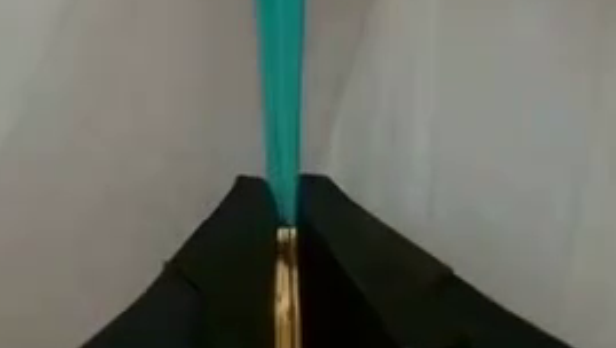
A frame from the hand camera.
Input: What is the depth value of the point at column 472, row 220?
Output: The point at column 472, row 220 sits 4.4 inches from the camera.
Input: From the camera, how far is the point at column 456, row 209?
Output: By my estimate, the point at column 456, row 209 is 4.4 inches from the camera.
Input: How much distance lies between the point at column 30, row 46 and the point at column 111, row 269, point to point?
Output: Going straight from the point at column 30, row 46 to the point at column 111, row 269 covers 1.5 inches.
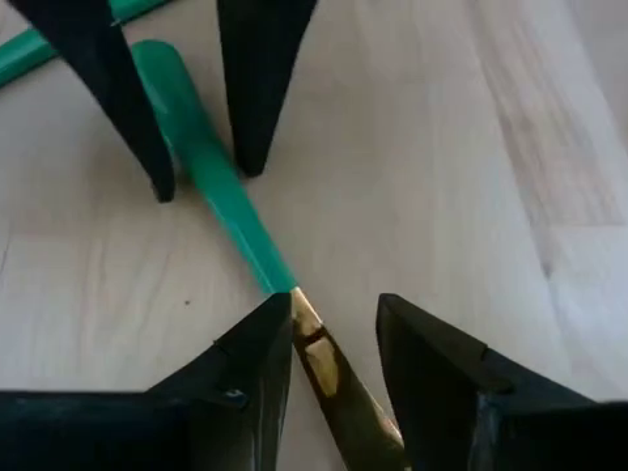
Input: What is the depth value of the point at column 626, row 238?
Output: The point at column 626, row 238 sits 5.8 inches from the camera.
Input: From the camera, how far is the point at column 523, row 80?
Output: By my estimate, the point at column 523, row 80 is 6.5 inches from the camera.
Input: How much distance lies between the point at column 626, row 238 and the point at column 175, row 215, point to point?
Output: Going straight from the point at column 626, row 238 to the point at column 175, row 215 covers 5.8 inches.
